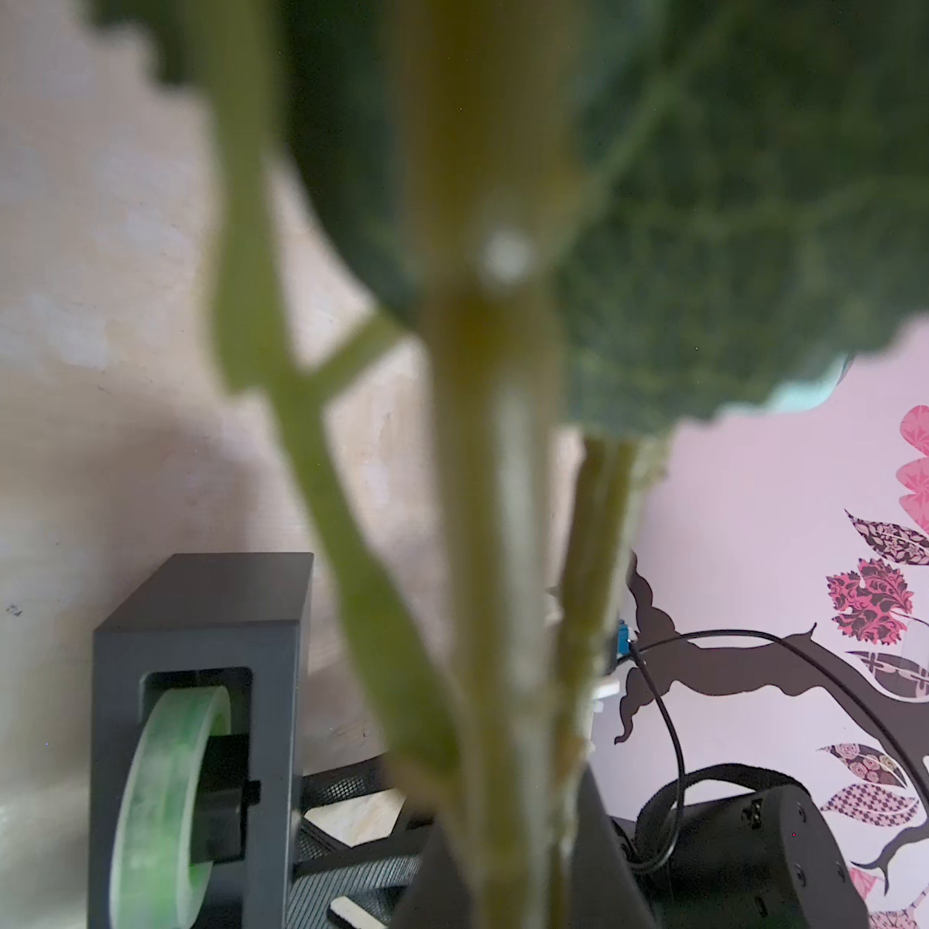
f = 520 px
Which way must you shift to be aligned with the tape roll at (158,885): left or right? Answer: left
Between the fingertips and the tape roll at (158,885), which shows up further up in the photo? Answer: the fingertips
